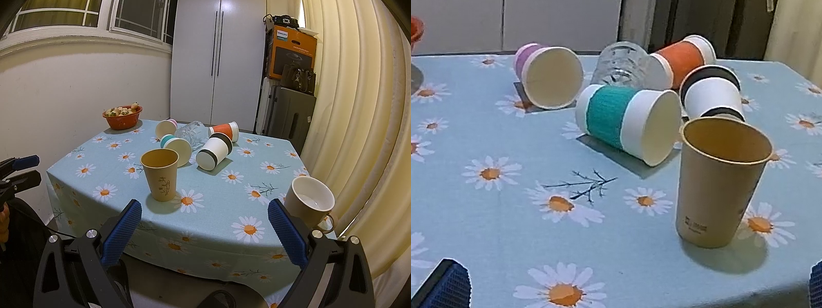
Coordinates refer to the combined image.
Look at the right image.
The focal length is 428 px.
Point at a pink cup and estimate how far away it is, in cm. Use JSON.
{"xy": [549, 76], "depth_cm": 48.4}
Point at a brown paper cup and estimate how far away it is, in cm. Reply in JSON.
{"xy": [718, 190], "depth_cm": 29.7}
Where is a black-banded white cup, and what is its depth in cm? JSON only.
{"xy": [714, 95], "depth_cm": 45.7}
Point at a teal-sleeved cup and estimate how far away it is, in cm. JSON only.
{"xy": [630, 123], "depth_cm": 39.7}
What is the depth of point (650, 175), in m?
0.412
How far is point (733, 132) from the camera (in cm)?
33.7
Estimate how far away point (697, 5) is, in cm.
136.4
